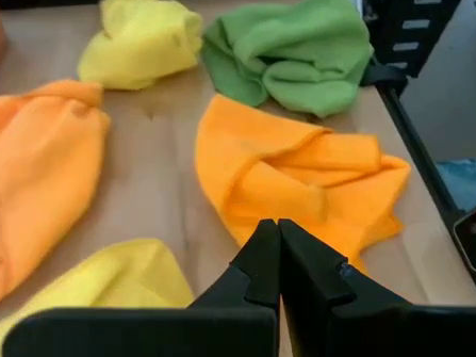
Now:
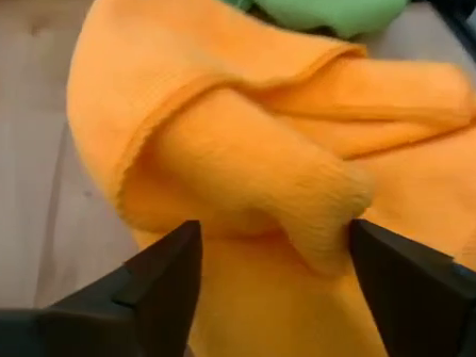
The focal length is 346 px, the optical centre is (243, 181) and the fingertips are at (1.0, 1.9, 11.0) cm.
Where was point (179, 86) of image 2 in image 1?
[242, 164]
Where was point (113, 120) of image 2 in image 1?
[217, 180]
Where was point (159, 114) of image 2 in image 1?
[235, 176]
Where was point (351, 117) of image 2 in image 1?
[322, 168]
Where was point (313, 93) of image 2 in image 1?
[303, 154]
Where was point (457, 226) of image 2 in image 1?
[364, 221]
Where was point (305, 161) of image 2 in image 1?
[299, 193]
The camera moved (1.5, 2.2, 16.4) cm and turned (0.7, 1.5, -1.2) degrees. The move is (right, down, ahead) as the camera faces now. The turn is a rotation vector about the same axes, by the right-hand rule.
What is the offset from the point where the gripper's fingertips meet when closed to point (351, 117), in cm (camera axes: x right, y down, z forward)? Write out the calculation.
Same point in image 1: (322, 168)
Lens distortion: small
Without the rotation = (322, 168) rotated by (-0.7, -1.5, 1.2) degrees = (313, 174)
Shift in y = 174 - 117 = 57 px
Pixels from centre = 174 - 181 = -7 px
Depth = (focal length · move down - pixels from centre · move ahead) / shift = (346 · 2.2 - (-7) · 16.4) / 57 = (761.2 - (-114.8)) / 57 = 876 / 57 = 15.4 cm
Right of the camera = (x - centre x) · depth / focal length = (351 - 243) · 15.4 / 346 = 4.8 cm
Down from the camera = (y - centre y) · depth / focal length = (117 - 181) · 15.4 / 346 = -2.8 cm
Offset = (right, down, depth) - fingertips = (4.8, -2.8, 15.4) - (1.0, 1.9, 11.0) = (3.8, -4.7, 4.4) cm
Would closing now pinch that exact spot? no
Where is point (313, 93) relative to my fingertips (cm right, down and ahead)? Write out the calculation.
Same point in image 1: (303, 154)
Lens distortion: small
Without the rotation = (303, 154) rotated by (-0.7, -1.5, 1.2) degrees = (294, 160)
Shift in y = 160 - 93 = 67 px
Pixels from centre = 160 - 181 = -21 px
Depth = (focal length · move down - pixels from centre · move ahead) / shift = (346 · 2.2 - (-21) · 16.4) / 67 = (761.2 - (-344.4)) / 67 = 1105.6 / 67 = 16.5 cm
Right of the camera = (x - centre x) · depth / focal length = (313 - 243) · 16.5 / 346 = 3.3 cm
Down from the camera = (y - centre y) · depth / focal length = (93 - 181) · 16.5 / 346 = -4.2 cm
Offset = (right, down, depth) - fingertips = (3.3, -4.2, 16.5) - (1.0, 1.9, 11.0) = (2.3, -6.1, 5.5) cm
Would closing now pinch that exact spot? no
